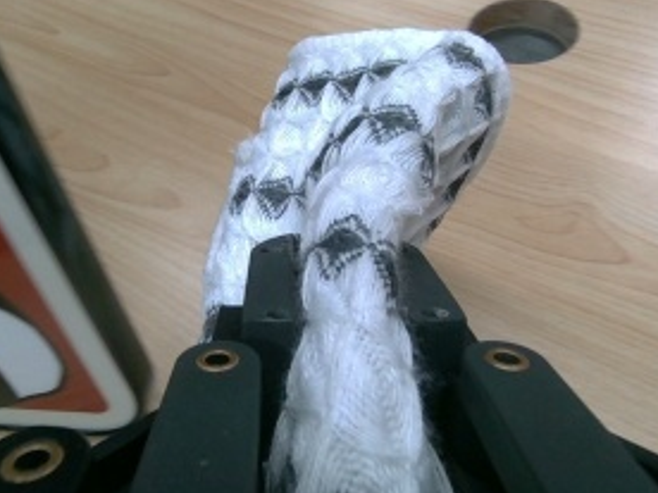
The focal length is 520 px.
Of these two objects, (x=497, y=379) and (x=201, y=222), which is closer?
(x=497, y=379)

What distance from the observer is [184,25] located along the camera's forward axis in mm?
293

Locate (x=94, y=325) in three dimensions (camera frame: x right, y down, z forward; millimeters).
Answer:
(-62, 21, 132)

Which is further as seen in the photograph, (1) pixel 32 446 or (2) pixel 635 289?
(2) pixel 635 289

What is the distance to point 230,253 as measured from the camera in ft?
0.34

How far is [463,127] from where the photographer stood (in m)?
0.10

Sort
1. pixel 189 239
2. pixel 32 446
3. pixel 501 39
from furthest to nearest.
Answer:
pixel 501 39, pixel 189 239, pixel 32 446

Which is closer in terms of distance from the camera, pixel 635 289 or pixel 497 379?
pixel 497 379

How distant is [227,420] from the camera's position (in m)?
0.06

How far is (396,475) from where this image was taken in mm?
64

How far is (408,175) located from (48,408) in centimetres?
14.0

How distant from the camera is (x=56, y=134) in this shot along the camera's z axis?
257 millimetres

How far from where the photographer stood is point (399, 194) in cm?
8.8

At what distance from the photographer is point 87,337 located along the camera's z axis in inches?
5.29

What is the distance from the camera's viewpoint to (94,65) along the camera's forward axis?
0.933ft

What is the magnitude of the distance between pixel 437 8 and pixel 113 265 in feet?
0.67

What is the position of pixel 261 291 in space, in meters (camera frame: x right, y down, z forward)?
(-0.011, 0.007, 0.084)

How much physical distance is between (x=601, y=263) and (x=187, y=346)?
0.485 feet

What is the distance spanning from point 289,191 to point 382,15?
0.674ft

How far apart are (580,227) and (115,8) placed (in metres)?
0.29

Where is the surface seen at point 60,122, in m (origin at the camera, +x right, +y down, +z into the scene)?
(-0.141, -0.065, 0.262)

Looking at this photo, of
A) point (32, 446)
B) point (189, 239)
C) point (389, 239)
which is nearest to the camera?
point (32, 446)

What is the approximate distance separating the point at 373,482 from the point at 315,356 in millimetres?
18
